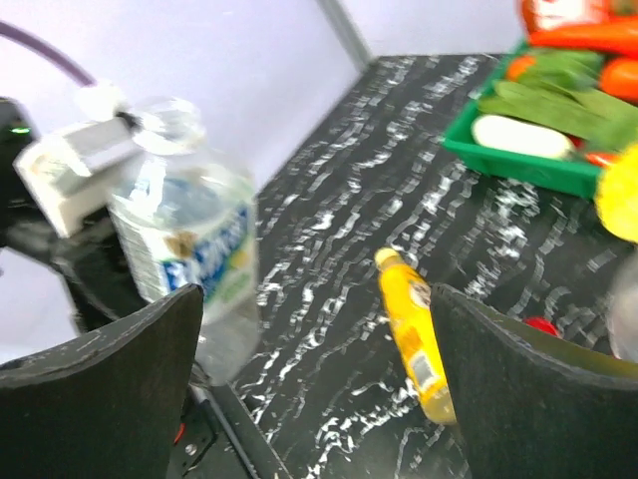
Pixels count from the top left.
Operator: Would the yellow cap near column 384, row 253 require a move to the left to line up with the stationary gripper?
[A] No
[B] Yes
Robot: [B]
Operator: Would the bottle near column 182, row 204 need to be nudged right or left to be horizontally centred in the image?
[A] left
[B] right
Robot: [B]
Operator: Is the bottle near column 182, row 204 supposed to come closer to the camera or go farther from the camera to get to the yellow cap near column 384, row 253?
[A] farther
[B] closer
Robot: [A]
